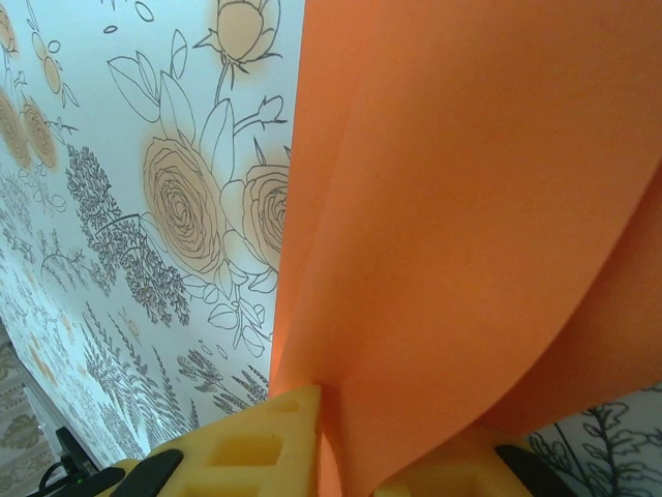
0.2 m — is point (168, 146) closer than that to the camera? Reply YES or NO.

YES

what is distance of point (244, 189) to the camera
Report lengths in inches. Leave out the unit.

3.6

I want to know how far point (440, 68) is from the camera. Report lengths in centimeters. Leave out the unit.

5.2

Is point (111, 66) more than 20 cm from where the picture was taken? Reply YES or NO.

NO

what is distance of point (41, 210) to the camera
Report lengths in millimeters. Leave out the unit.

208

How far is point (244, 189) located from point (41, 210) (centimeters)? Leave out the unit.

17.7

